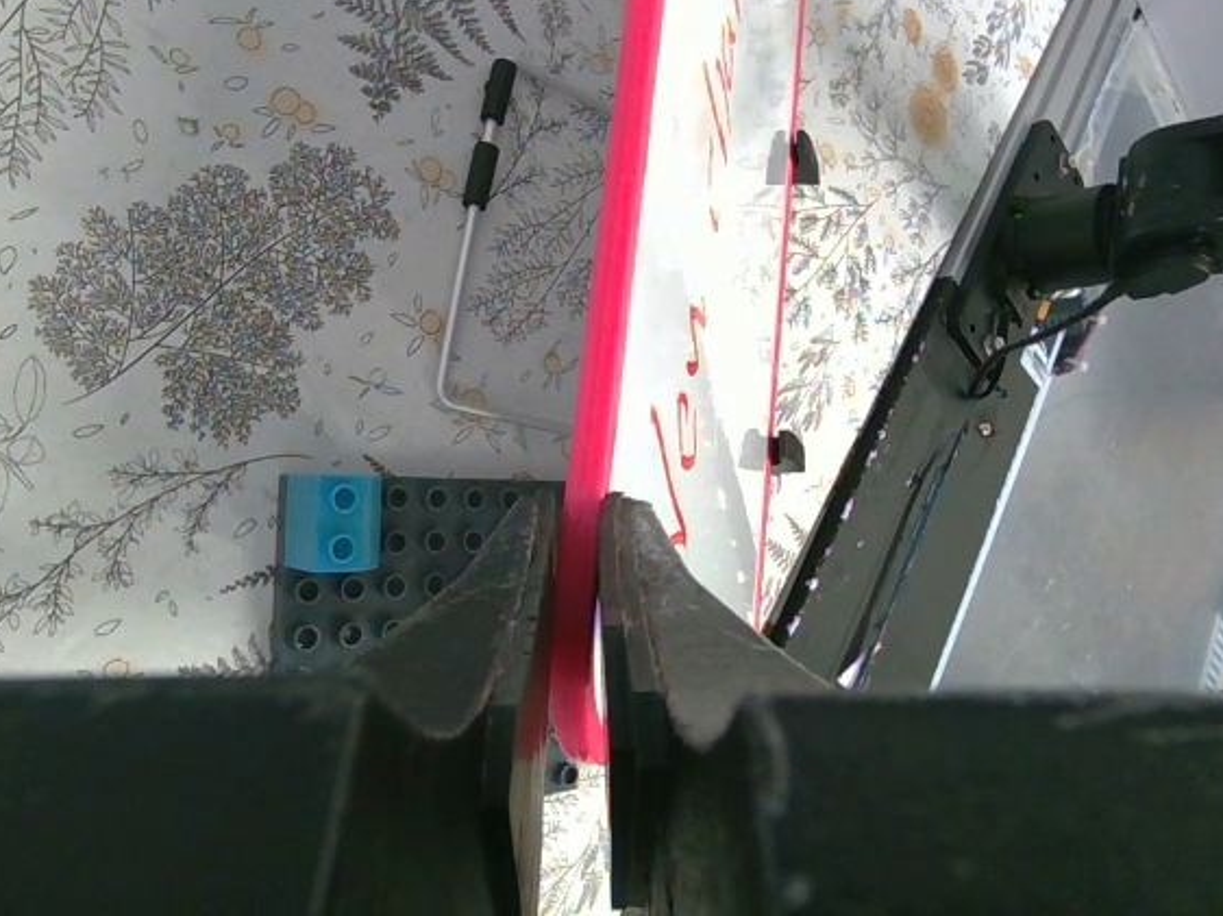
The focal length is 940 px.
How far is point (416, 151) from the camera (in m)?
0.367
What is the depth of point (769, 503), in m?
0.468
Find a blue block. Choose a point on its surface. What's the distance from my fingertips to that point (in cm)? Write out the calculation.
Where the fingertips would meet: pixel (586, 521), depth ≈ 14.9 cm
Blue block: pixel (329, 508), depth ≈ 30.6 cm
Ahead = object depth - fingertip depth = 30.6 - 14.9 = 15.7 cm
Right of the fingertips ≈ -8.6 cm
Down from the fingertips ≈ 1.5 cm
Straight-line distance = √(ahead² + right² + down²) = √(15.7² + (-8.6)² + 1.5²) = 18.0 cm
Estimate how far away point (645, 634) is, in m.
0.090
